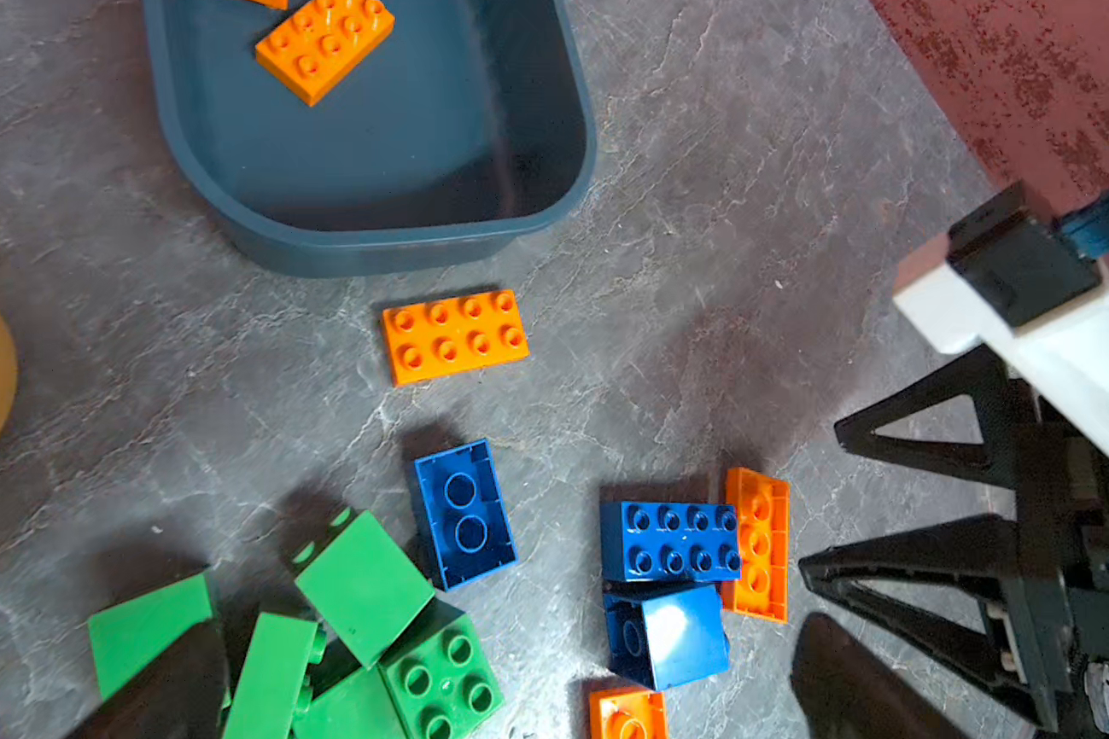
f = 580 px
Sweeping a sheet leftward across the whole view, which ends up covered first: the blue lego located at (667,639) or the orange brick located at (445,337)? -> The blue lego.
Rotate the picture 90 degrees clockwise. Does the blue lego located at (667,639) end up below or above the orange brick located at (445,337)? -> Below.
